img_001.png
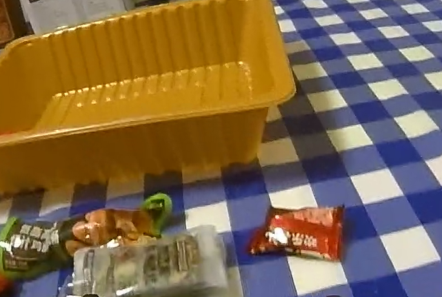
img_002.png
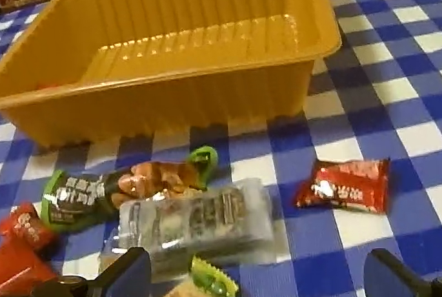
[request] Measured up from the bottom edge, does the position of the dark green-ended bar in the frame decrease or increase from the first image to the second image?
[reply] increase
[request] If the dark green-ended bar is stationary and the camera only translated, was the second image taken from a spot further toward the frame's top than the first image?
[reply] no
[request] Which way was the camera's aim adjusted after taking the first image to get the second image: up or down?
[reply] down
